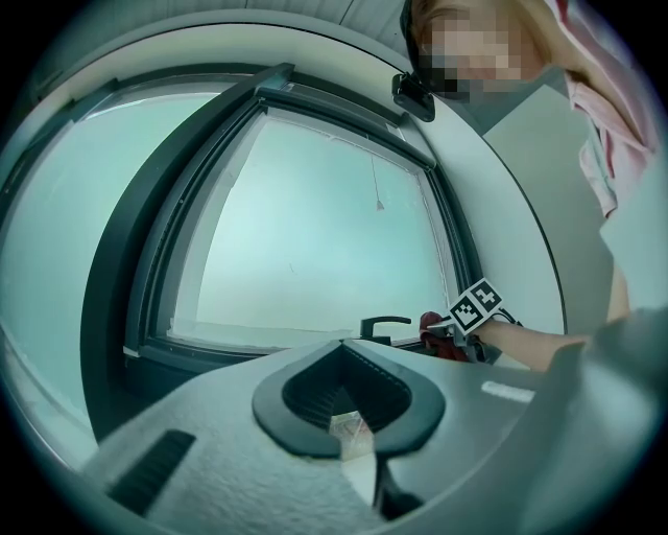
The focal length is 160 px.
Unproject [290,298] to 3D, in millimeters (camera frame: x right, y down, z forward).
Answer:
(-93, 65, 305)

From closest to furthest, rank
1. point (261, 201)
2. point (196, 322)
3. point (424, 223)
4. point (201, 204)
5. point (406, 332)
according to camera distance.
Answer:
point (196, 322) → point (201, 204) → point (261, 201) → point (406, 332) → point (424, 223)

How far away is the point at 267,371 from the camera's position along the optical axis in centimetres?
6.6

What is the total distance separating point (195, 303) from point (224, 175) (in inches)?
12.42

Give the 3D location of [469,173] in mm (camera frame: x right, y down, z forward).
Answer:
(583, -408, 517)

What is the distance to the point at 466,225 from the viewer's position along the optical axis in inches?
20.27

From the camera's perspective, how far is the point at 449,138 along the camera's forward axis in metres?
0.59

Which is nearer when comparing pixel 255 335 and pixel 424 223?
pixel 255 335

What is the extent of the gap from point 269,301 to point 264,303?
1.1 centimetres

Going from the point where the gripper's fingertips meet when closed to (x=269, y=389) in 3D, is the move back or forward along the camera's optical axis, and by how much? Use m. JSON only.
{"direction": "back", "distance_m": 0.056}

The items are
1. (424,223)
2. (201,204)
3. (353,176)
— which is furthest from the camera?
(424,223)

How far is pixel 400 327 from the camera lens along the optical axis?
383 millimetres

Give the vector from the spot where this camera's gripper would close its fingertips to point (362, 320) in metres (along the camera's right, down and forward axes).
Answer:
(0.046, 0.061, 0.210)

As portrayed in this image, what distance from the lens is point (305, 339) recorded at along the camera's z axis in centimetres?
28.9

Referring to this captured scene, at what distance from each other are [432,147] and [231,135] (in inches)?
37.91

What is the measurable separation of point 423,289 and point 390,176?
1.554 feet

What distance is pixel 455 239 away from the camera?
1.671ft

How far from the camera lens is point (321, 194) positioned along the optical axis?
41.5 cm

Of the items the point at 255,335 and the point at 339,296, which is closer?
the point at 255,335

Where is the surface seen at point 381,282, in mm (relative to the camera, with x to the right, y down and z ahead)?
(116, 44, 403)

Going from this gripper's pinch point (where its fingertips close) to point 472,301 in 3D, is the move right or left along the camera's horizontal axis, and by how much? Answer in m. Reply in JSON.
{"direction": "right", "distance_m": 0.228}

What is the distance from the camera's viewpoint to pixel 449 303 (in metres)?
0.49

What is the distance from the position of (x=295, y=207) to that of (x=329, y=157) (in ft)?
0.86

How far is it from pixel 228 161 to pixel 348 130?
434 millimetres

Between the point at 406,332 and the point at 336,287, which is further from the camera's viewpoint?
the point at 406,332

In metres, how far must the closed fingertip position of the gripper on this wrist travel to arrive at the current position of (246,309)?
0.24

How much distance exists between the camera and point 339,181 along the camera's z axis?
45.9cm
